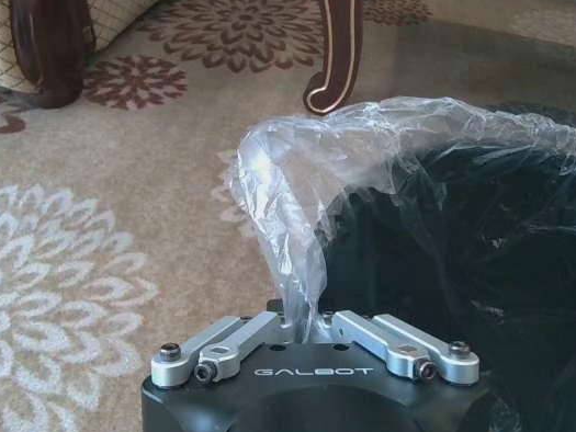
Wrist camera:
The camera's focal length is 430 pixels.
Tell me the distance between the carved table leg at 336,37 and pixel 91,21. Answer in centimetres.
Roughly 49.4 cm in a straight line.
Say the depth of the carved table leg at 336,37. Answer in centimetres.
Maybe 79.9 cm.
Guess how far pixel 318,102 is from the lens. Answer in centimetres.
90.1 cm or so.
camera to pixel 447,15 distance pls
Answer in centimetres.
137.5 cm from the camera.
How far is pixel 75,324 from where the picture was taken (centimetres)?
Somewhere near 54.2 cm.
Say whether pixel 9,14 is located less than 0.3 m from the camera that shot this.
No
